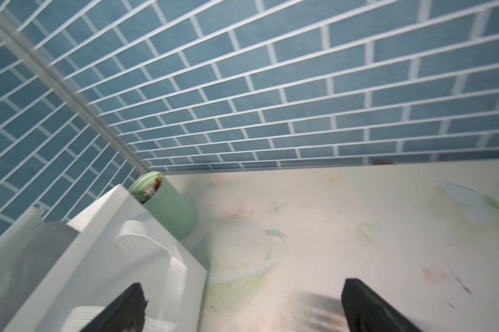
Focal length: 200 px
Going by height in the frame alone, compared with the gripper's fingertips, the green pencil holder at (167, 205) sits higher.
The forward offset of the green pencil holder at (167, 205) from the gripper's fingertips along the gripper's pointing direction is 14 inches.
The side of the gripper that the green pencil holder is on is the left.
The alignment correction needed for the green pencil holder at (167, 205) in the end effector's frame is 7 inches left and 8 inches down.
